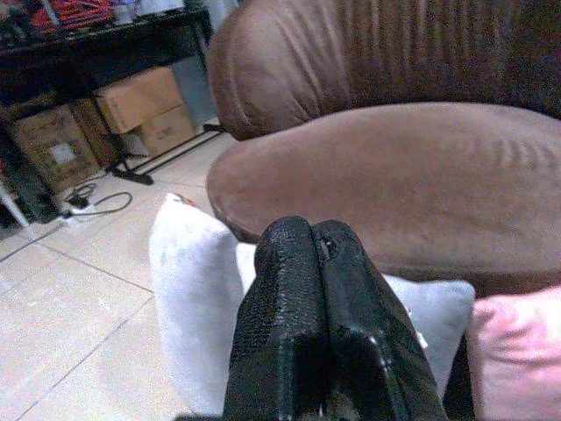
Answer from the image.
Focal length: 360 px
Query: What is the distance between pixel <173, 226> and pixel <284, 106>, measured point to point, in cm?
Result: 40 cm.
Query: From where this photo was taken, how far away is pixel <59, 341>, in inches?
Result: 37 in.
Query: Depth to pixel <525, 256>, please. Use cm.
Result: 37 cm.
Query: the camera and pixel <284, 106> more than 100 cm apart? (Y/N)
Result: N.
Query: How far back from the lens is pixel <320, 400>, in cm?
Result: 6 cm.
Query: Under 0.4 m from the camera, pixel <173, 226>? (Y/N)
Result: N.
